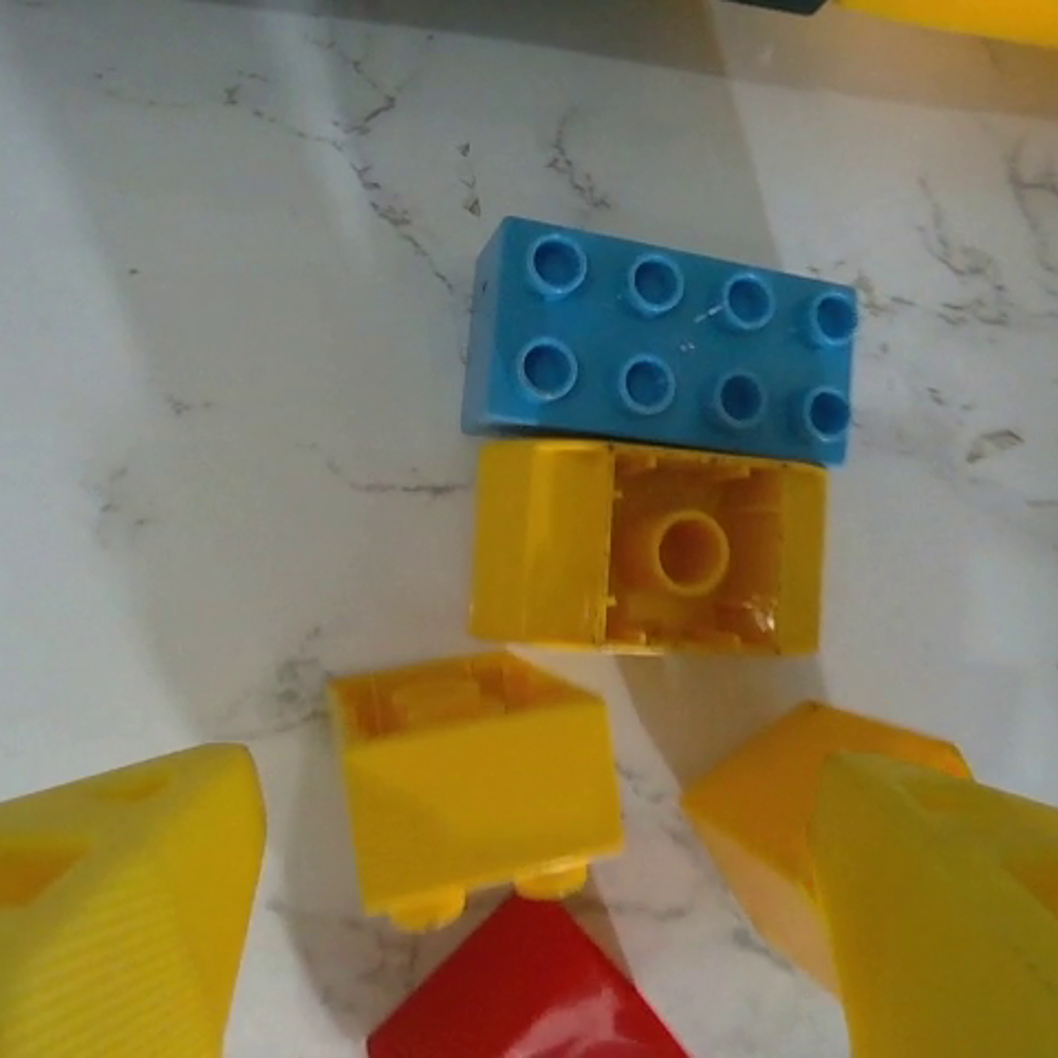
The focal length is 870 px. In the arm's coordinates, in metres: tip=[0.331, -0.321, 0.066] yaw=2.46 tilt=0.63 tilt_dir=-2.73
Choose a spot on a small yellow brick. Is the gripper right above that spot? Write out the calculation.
Small yellow brick: pixel (472, 783)
Going straight down, the gripper lands at: (521, 781)
Gap right in the image ≈ -0.006 m
Gap up in the image ≈ 0.001 m
Image right, in the arm's axes = (cos(yaw), sin(yaw)) = (cos(2.46), sin(2.46)) = (-0.777, 0.630)
Image up, in the arm's axes = (-sin(yaw), cos(yaw)) = (-0.630, -0.777)
Move = gap right × image right + gap up × image up = -0.006 × (-0.777, 0.630) + 0.001 × (-0.630, -0.777) = (0.004, -0.005) m
Goal = tip + move = (0.331, -0.321) + (0.004, -0.005) = (0.335, -0.326) m
Distance to move = √(0.004² + (-0.005)²) = 0.006 m
Lined up (within 0.02 m)? 0.006 < 0.02, so yes
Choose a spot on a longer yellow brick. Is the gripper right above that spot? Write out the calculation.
Longer yellow brick: pixel (646, 547)
Going straight down, the gripper lands at: (521, 781)
Gap right in the image ≈ 0.028 m
Gap up in the image ≈ 0.028 m
Image right, in the arm's axes = (cos(yaw), sin(yaw)) = (cos(2.46), sin(2.46)) = (-0.777, 0.630)
Image up, in the arm's axes = (-sin(yaw), cos(yaw)) = (-0.630, -0.777)
Move = gap right × image right + gap up × image up = 0.028 × (-0.777, 0.630) + 0.028 × (-0.630, -0.777) = (-0.039, -0.004) m
Goal = tip + move = (0.331, -0.321) + (-0.039, -0.004) = (0.292, -0.325) m
Distance to move = √((-0.039)² + (-0.004)²) = 0.039 m
Lined up (within 0.02 m)? 0.039 ≥ 0.02, so no
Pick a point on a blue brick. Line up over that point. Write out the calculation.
Blue brick: pixel (664, 338)
Going straight down, the gripper lands at: (521, 781)
Gap right in the image ≈ 0.031 m
Gap up in the image ≈ 0.061 m
Image right, in the arm's axes = (cos(yaw), sin(yaw)) = (cos(2.46), sin(2.46)) = (-0.777, 0.630)
Image up, in the arm's axes = (-sin(yaw), cos(yaw)) = (-0.630, -0.777)
Move = gap right × image right + gap up × image up = 0.031 × (-0.777, 0.630) + 0.061 × (-0.630, -0.777) = (-0.063, -0.028) m
Goal = tip + move = (0.331, -0.321) + (-0.063, -0.028) = (0.268, -0.349) m
Distance to move = √((-0.063)² + (-0.028)²) = 0.069 m
Lined up already (within 0.02 m)? 0.069 ≥ 0.02, so no
